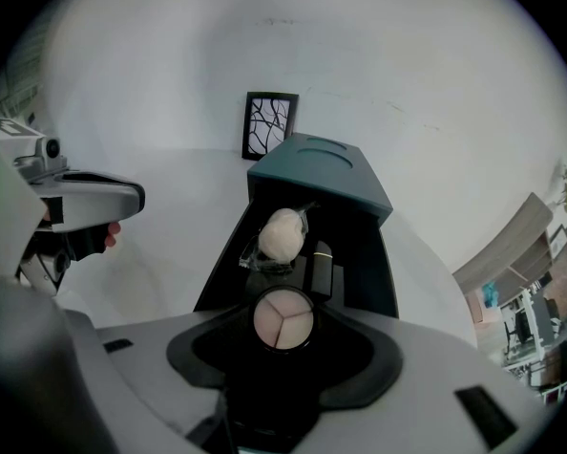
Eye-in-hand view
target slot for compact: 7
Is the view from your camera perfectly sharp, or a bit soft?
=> A bit soft
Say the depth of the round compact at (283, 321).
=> about 8.9 cm
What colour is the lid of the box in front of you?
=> Dark teal
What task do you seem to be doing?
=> I seem to be putting makeup items into a dark box or taking them out of it.
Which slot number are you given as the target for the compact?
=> Slot 7
